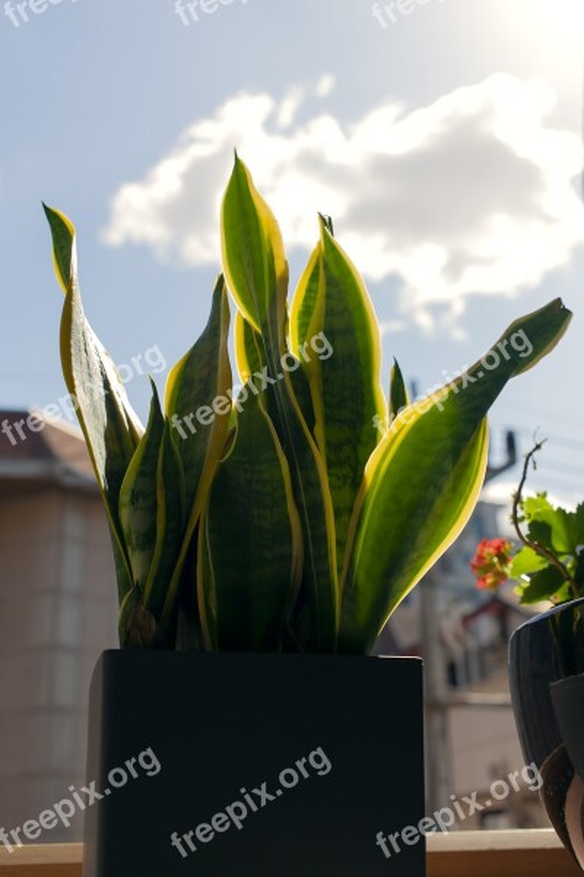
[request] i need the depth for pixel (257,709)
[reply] 0.653 m
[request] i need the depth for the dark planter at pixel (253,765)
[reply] 0.646 m
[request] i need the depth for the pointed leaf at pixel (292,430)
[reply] 0.697 m
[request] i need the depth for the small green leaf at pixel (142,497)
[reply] 0.683 m
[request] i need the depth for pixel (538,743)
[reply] 0.738 m
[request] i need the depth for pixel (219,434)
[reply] 0.700 m
